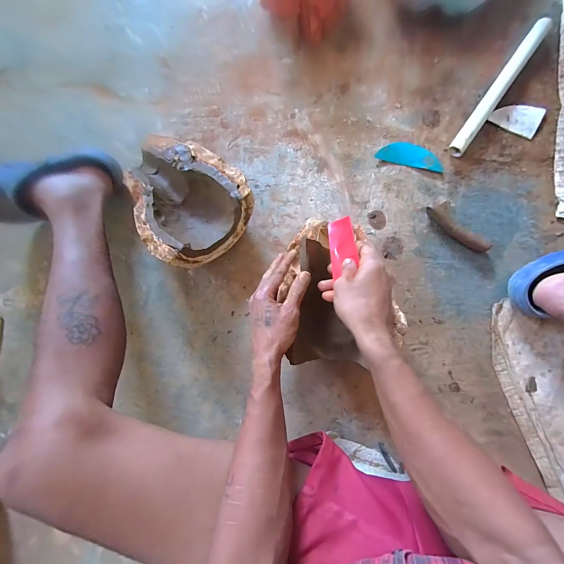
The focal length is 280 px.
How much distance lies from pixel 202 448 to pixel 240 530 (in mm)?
102

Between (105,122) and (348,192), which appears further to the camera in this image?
(105,122)

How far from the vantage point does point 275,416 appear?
14.15 inches

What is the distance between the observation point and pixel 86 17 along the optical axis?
0.60 m

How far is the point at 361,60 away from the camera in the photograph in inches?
20.80

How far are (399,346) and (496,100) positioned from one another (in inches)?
17.77

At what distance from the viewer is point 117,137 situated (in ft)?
1.91

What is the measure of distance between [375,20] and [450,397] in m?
0.69

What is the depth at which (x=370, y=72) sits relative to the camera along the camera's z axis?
527 millimetres

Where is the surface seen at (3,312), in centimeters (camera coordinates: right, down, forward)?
(-56.5, 6.2, 57.4)

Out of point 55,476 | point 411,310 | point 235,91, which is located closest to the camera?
point 55,476

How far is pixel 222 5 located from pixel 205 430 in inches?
32.02

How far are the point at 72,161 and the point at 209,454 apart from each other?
0.51 meters

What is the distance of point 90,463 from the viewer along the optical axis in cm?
31.4

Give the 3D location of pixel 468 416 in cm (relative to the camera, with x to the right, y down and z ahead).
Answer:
(31.2, 22.5, 47.4)

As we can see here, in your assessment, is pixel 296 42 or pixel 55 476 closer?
pixel 55 476

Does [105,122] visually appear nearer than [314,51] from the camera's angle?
No

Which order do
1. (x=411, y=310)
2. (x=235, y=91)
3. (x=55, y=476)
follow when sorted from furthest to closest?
(x=235, y=91) → (x=411, y=310) → (x=55, y=476)

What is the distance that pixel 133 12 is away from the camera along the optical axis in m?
0.58

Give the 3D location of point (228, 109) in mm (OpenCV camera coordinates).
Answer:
(-104, -338, 554)

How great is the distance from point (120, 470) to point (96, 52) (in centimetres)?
78.5

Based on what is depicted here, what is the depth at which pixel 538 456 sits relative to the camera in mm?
457

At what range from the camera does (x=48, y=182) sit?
18.30 inches
